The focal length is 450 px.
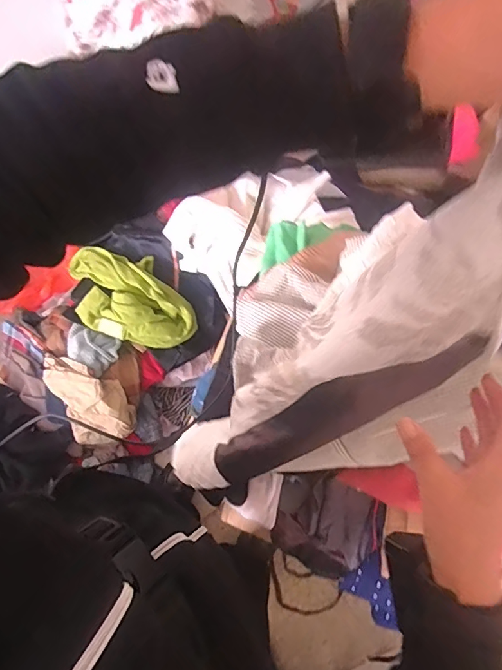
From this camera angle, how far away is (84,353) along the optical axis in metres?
1.21

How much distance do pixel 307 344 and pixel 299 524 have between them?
1.690ft

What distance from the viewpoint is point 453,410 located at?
1.700 feet

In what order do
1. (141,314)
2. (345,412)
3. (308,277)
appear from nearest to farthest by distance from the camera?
(345,412), (308,277), (141,314)

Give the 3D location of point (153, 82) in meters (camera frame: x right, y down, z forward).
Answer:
(-0.043, -0.110, 0.196)

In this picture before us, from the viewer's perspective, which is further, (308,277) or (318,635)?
(318,635)

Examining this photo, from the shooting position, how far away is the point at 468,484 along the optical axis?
0.30 metres

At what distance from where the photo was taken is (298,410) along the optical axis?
51.0cm

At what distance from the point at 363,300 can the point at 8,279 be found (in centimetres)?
26.4

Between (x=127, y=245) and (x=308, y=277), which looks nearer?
(x=308, y=277)

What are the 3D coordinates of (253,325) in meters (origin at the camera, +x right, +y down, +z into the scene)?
(0.004, -0.015, 0.681)

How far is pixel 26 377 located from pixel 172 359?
1.393 ft

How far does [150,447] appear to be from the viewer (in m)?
1.31

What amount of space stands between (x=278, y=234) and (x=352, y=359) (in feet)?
1.47

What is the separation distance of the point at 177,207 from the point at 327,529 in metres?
0.84

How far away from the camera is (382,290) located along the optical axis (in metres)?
0.35

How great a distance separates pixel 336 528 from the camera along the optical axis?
2.629 feet

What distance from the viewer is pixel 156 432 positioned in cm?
133.6

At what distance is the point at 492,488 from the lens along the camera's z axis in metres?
0.30

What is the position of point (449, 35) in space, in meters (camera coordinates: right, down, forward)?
(0.075, -0.113, 0.170)

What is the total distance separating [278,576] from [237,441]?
2.989ft

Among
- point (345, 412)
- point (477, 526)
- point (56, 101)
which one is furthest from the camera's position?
point (345, 412)

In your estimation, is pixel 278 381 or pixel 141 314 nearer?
pixel 278 381
